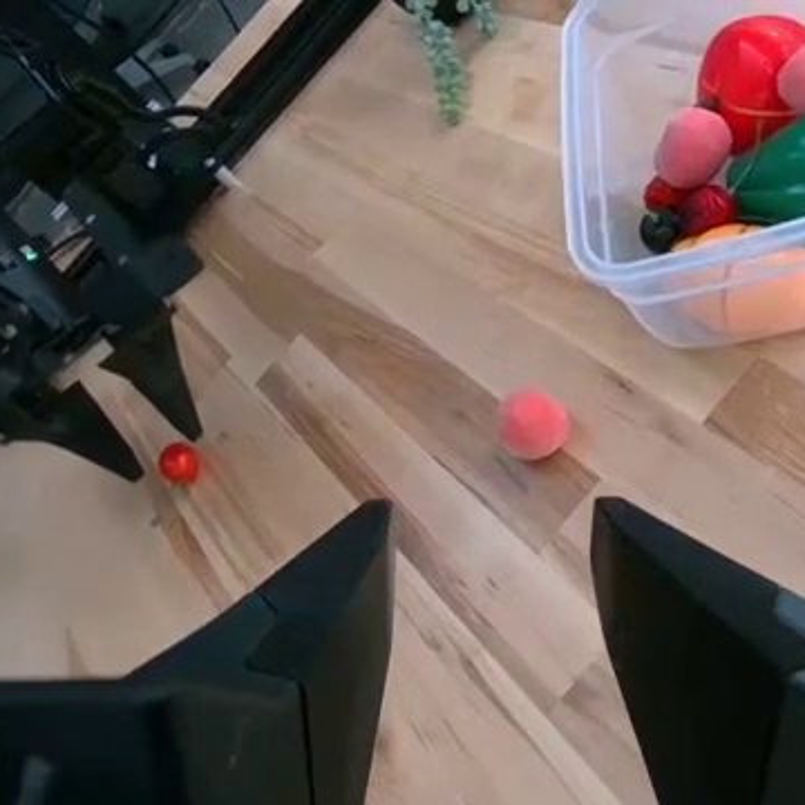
the small pink ball seen at (533, 414) width across: 3.0 cm
estimated depth of the small pink ball seen at (533, 414): 32.8 cm
width (the pink fruit seen at (696, 141)): 2.9 cm
